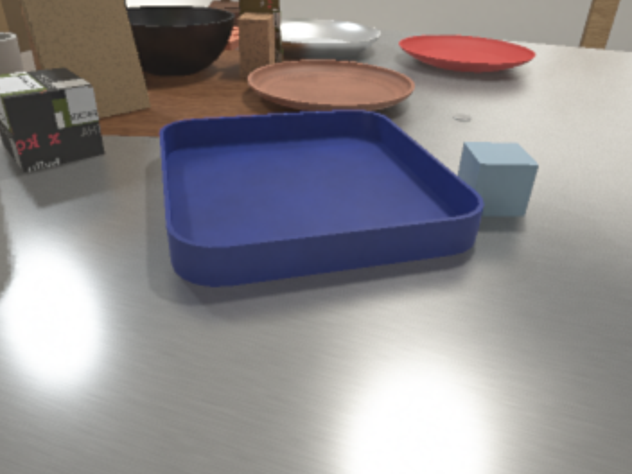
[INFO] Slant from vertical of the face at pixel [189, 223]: 90 deg
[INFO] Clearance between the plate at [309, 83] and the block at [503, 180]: 6.8 in
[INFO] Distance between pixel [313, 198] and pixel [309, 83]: 12.7 in
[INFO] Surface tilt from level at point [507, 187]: 90 deg
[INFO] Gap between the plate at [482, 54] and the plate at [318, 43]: 1.3 in
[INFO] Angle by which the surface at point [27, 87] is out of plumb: 89 deg
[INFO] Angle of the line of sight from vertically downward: 58 deg
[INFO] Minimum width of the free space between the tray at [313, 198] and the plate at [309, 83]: 1.4 in
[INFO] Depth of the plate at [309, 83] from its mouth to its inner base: 0.6 in
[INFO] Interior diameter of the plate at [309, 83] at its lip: 7.8 in
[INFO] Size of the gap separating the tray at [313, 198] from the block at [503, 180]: 0.3 in
